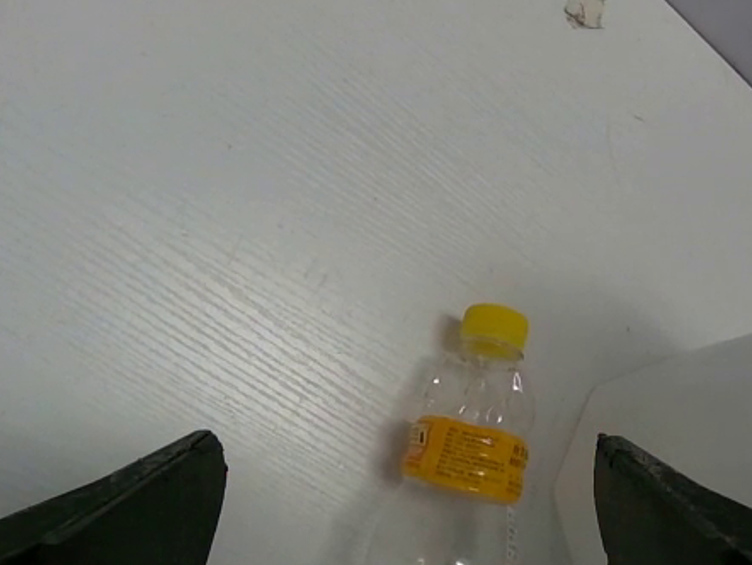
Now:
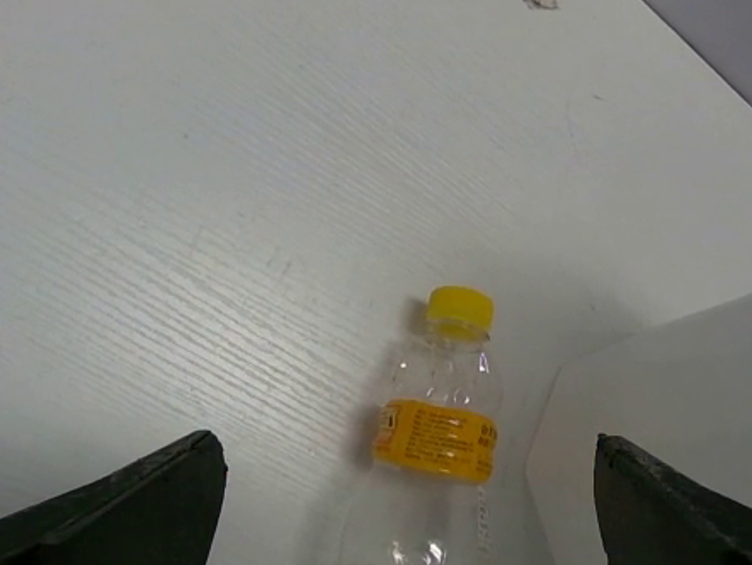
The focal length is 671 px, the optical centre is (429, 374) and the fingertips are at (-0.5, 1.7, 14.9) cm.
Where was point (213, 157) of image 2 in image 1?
[255, 168]
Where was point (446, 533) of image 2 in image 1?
[473, 553]
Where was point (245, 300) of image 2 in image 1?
[281, 311]
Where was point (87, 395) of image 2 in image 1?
[123, 400]
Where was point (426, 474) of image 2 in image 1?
[455, 492]
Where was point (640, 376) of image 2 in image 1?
[677, 402]
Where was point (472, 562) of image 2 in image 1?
out of view
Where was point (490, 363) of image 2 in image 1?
[524, 382]
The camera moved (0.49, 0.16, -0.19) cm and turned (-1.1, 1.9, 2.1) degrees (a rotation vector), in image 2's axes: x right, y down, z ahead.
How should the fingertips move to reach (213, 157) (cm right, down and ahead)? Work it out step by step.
Same point in image 1: (255, 168)
Lens distortion: small
Corrected for the turn = (255, 168) rotated by (1.1, -1.9, -2.1) degrees = (222, 159)
Disparity in x = 222 - 213 = 9 px, too small to triangulate
Depth by eye ~ 30.6 cm
Right of the camera = (x - centre x) * depth / focal length = (213 - 429) * 30.6 / 671 = -9.9 cm
Down from the camera = (y - centre y) * depth / focal length = (157 - 374) * 30.6 / 671 = -9.9 cm
Offset = (right, down, depth) - fingertips = (-9.9, -9.9, 30.6) - (-0.5, 1.7, 14.9) = (-9.4, -11.6, 15.7) cm
If I closed now, would that point be between the fingertips? no
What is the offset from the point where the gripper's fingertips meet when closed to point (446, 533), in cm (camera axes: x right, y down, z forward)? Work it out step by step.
Same point in image 1: (473, 553)
Lens distortion: small
Corrected for the turn = (473, 553) rotated by (1.1, -1.9, -2.1) degrees = (457, 538)
Disparity in x = 457 - 446 = 11 px
Pixels from centre = 457 - 429 = 28 px
Depth = (focal length * move right - pixels from centre * move ahead) / disparity = (671 * 0.49 - 28 * (-0.19)) / 11 = (328.79 - (-5.32)) / 11 = 334.11 / 11 = 30.4 cm
Right of the camera = (x - centre x) * depth / focal length = (446 - 429) * 30.4 / 671 = 0.8 cm
Down from the camera = (y - centre y) * depth / focal length = (533 - 374) * 30.4 / 671 = 7.2 cm
Offset = (right, down, depth) - fingertips = (0.8, 7.2, 30.4) - (-0.5, 1.7, 14.9) = (1.3, 5.5, 15.5) cm
If I closed now, would that point be between the fingertips? no
